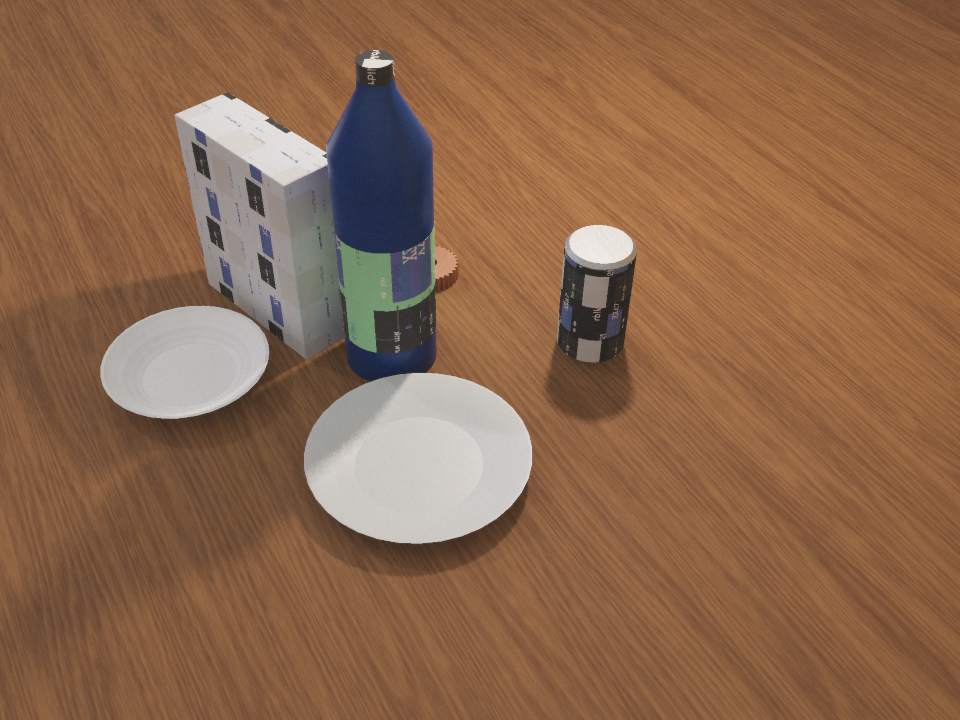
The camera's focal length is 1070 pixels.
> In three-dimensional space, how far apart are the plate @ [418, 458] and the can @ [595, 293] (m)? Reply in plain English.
Roughly 0.219m.
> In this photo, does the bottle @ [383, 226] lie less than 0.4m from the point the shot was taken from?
no
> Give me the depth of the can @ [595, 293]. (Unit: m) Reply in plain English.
The can @ [595, 293] sits about 0.973m away.
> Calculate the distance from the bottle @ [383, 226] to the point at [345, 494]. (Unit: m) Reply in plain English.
The distance is about 0.226m.
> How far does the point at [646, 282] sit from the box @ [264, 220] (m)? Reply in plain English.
Close to 0.409m.
